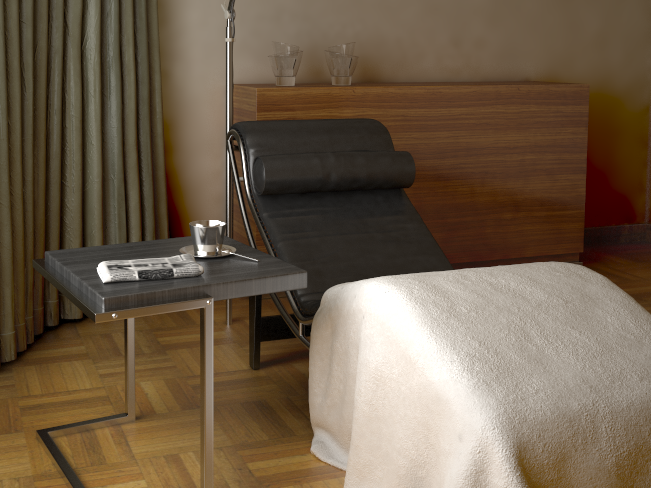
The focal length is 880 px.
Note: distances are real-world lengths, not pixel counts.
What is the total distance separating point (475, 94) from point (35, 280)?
6.82 ft

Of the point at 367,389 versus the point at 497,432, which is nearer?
the point at 497,432

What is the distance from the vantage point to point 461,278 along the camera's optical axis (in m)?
2.16

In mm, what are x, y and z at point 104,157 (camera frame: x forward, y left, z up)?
(3410, 868, 336)

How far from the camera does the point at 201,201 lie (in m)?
4.05

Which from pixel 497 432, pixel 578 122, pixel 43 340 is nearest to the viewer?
pixel 497 432

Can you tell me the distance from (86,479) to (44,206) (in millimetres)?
1224

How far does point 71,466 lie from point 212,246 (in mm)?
657

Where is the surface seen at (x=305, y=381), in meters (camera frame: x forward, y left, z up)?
(2.90, 0.07, -0.43)

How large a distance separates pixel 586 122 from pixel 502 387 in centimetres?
275

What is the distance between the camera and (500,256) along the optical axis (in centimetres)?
422

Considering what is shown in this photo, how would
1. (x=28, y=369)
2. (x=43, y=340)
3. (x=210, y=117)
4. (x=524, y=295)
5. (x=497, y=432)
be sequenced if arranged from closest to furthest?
(x=497, y=432) < (x=524, y=295) < (x=28, y=369) < (x=43, y=340) < (x=210, y=117)

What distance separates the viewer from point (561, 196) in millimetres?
4296

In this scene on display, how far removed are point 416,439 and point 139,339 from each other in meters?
1.54

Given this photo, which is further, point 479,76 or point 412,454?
point 479,76

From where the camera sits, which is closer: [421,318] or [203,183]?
[421,318]

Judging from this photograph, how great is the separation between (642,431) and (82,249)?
141 centimetres

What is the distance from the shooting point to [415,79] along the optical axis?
14.3 ft

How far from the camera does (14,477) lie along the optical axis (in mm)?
2219

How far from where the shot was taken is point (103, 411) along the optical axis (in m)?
2.62

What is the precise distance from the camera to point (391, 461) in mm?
2059

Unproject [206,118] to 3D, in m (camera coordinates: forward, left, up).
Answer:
(3.97, 0.54, 0.57)

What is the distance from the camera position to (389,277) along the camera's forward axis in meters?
2.18
